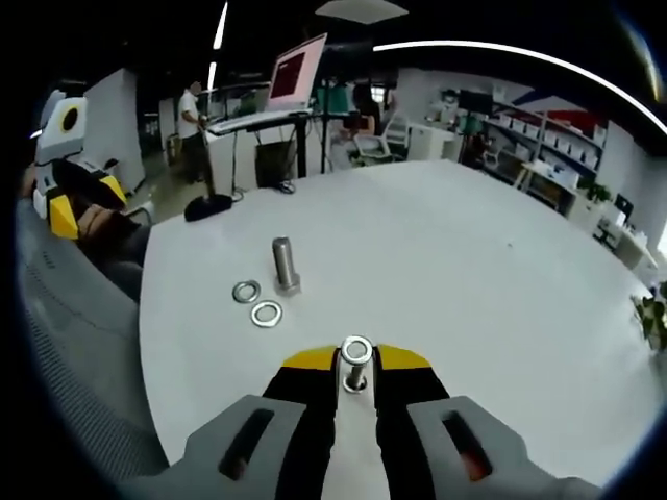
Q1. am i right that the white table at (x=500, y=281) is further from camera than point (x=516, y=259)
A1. no

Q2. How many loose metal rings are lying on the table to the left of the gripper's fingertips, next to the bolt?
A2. Two metal rings are lying there.

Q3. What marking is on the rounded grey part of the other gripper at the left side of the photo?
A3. It has a dark round spot with a yellow ring or patch on it.

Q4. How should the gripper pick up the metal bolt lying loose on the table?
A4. Close the fingertips across the sides of its shaft and lift it straight up, without knocking the nearby rings.

